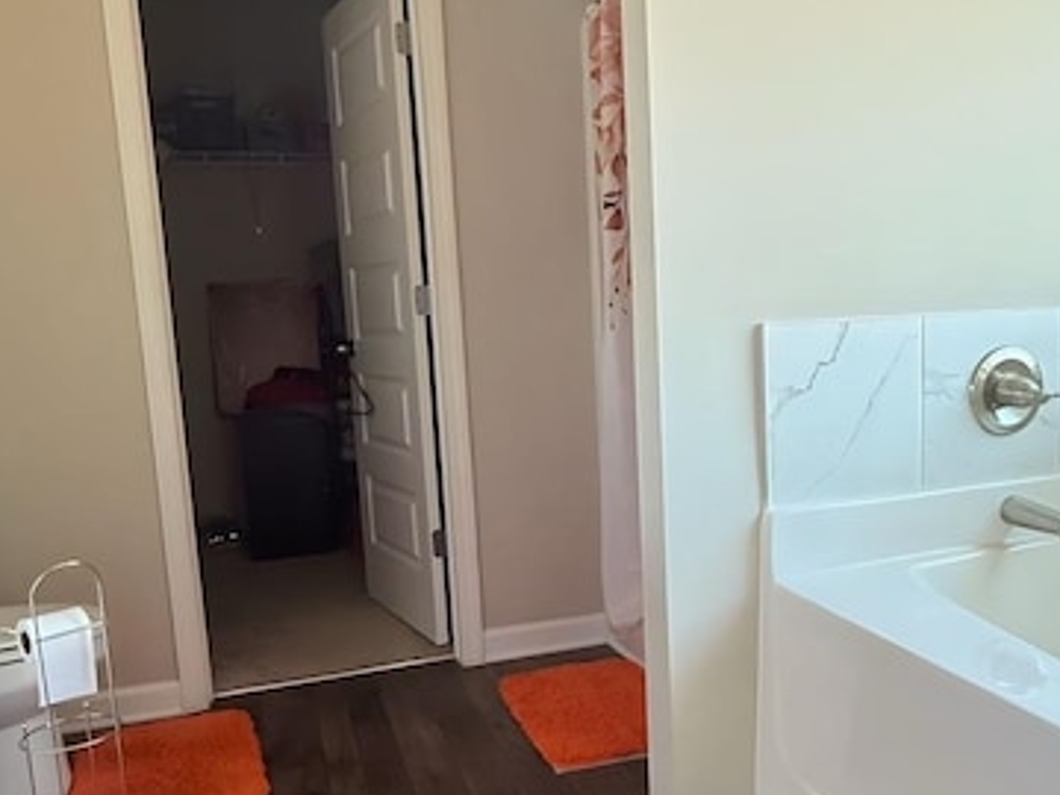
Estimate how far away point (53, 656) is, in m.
1.974
